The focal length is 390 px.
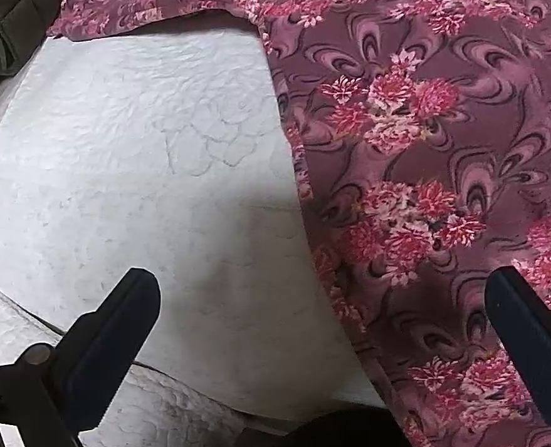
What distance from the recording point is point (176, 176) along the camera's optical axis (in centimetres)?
28.2

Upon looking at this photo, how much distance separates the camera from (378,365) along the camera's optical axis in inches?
7.11

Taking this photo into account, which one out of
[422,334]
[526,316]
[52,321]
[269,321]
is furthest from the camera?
[52,321]

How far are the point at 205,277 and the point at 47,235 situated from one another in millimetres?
172

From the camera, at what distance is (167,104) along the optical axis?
1.035ft

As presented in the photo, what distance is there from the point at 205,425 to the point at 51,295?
0.170m

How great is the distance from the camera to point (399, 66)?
0.767 feet

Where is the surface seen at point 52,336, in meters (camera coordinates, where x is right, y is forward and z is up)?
(-0.196, 0.291, -0.106)

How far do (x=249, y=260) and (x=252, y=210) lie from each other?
0.108ft

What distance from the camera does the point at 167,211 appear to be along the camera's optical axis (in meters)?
0.274

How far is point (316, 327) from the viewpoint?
21.4 cm

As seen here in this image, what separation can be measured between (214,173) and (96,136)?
143mm

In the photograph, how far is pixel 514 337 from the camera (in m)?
0.084

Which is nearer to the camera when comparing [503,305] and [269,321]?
[503,305]

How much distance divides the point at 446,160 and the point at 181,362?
8.18 inches

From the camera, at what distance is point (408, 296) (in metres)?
0.182

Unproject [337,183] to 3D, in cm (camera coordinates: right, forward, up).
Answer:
(3.6, 22.4, 2.3)

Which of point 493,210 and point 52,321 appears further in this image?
point 52,321

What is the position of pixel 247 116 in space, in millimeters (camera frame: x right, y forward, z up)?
(-22, 285, 80)

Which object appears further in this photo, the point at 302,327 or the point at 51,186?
the point at 51,186

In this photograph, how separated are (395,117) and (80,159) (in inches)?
10.78

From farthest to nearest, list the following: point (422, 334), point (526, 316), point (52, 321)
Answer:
point (52, 321)
point (422, 334)
point (526, 316)

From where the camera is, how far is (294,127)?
25.3 cm
